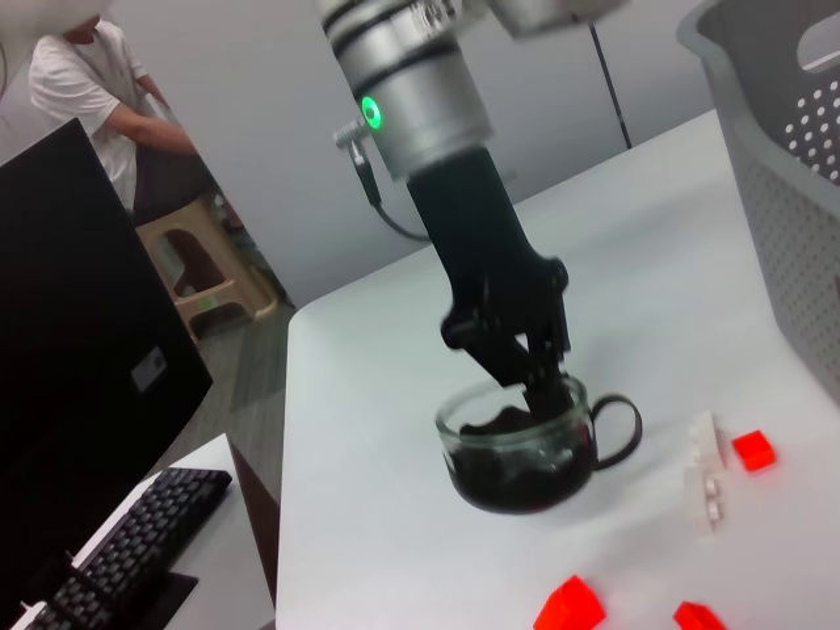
Query: Relative position in the image: is the red block at pixel column 754, row 449 right or left of the keyboard at pixel column 173, row 508?
Result: right
Query: Relative to the keyboard at pixel column 173, row 508, is the red block at pixel column 754, row 449 farther from or closer to the camera?
Result: closer
